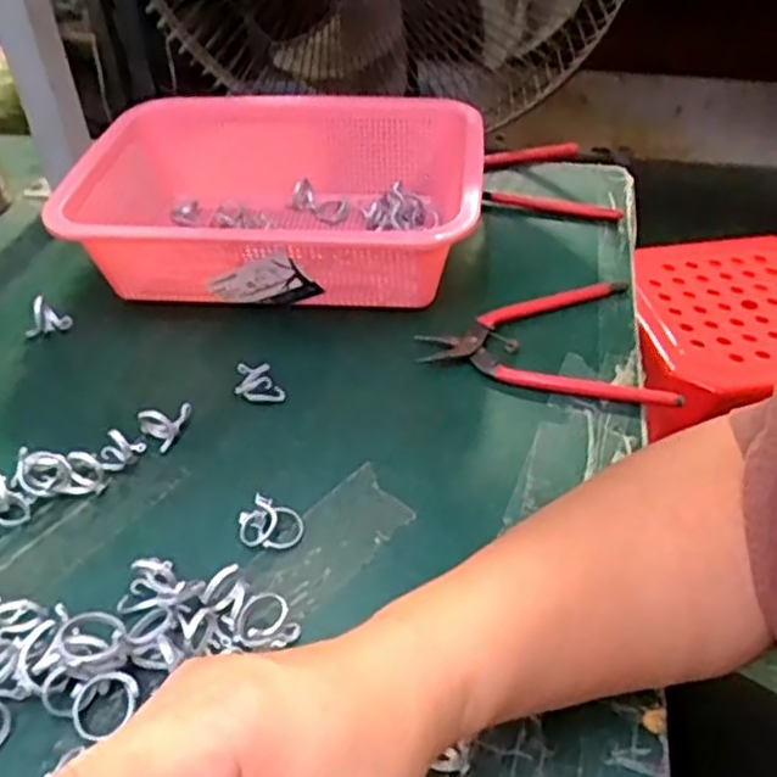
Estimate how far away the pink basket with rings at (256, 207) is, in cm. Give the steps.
Edges: (43, 205), (480, 205)
True size across the view ≈ 30.0 cm
Size in the image = 480 − 43 = 437 px
Focal length ≈ 770 px
Distance from the camera = focal length × true size / size in the image = 770 × 30.0 / 437 = 52.9 cm
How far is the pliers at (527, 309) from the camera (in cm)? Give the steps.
Edges: (420, 362), (677, 394)
True size across the view ≈ 15.8 cm
Size in the image = √((677 − 420)² + (394 − 362)²) = 259 px
Distance from the camera = focal length × true size / size in the image = 770 × 15.8 / 259 = 47.0 cm
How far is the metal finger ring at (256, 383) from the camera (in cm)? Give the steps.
Edges: (234, 392), (285, 393)
True size across the view ≈ 2.9 cm
Size in the image = √((285 − 234)² + (393 − 392)²) = 51 px
Distance from the camera = focal length × true size / size in the image = 770 × 2.9 / 51 = 43.8 cm
